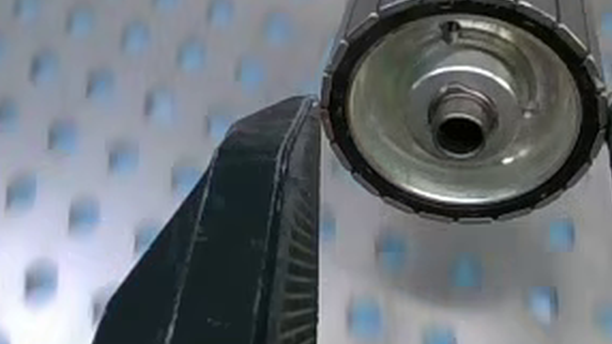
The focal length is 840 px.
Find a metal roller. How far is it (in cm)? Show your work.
Pixel: (461, 84)
Edge pixels: (326, 71), (600, 71)
Apparent size = 600 - 326 = 274 px
Physical size ≈ 3.3 cm
Depth = focal length * physical size / apparent size = 840 * 3.3 / 274 = 10.1 cm
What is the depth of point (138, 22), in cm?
19.1
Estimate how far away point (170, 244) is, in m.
0.070
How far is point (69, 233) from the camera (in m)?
0.157
